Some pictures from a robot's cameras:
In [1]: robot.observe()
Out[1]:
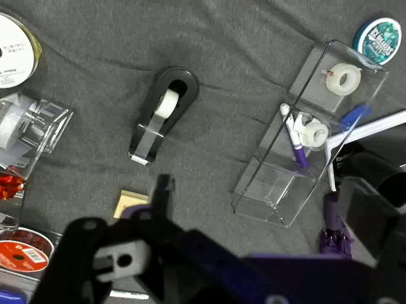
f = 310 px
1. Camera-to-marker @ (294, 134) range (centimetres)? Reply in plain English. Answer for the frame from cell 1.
From the look of it, the marker @ (294, 134) is 59.2 centimetres from the camera.
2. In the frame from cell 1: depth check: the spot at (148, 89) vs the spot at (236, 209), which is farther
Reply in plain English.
Ranking the spot at (148, 89) and the spot at (236, 209) by depth, the farther comes out as the spot at (236, 209).
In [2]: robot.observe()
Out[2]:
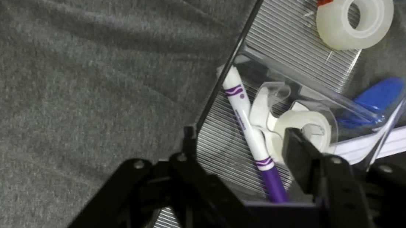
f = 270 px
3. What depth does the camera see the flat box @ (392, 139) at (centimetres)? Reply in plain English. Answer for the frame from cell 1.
Seen from the camera, the flat box @ (392, 139) lies at a depth of 63.5 centimetres.
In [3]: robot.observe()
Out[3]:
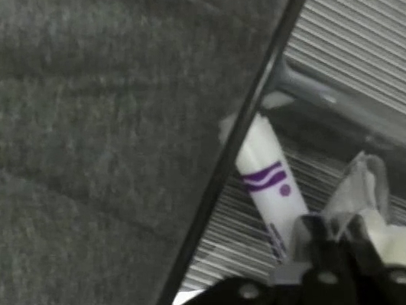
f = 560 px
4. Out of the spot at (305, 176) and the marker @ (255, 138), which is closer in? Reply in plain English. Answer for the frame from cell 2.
In the comparison between the spot at (305, 176) and the marker @ (255, 138), the closer to the camera is the spot at (305, 176).
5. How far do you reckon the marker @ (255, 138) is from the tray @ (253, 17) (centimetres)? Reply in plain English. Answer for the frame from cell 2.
The segment joining the marker @ (255, 138) and the tray @ (253, 17) has a length of 10.4 centimetres.
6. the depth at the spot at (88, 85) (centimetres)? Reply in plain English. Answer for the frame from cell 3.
The depth at the spot at (88, 85) is 18.7 centimetres.
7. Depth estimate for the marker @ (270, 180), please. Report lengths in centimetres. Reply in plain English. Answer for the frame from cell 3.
The marker @ (270, 180) is at a depth of 18.4 centimetres.
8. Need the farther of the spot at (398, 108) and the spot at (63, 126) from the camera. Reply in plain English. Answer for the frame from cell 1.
Depth comparison of the spot at (398, 108) and the spot at (63, 126): the farther is the spot at (398, 108).
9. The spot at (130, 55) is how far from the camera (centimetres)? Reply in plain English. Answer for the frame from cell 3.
The spot at (130, 55) sits 18.8 centimetres from the camera.
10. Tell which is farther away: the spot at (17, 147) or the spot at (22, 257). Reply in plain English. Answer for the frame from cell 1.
Ranking the spot at (17, 147) and the spot at (22, 257) by depth, the farther comes out as the spot at (22, 257).
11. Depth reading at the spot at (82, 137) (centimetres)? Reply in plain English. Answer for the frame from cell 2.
The camera sees the spot at (82, 137) at a depth of 22.4 centimetres.
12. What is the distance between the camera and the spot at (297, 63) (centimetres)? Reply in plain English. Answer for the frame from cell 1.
The distance from the camera to the spot at (297, 63) comes out to 54.0 centimetres.
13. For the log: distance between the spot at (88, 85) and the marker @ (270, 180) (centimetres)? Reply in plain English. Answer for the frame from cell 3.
From the spot at (88, 85) to the marker @ (270, 180) it is 6.7 centimetres.
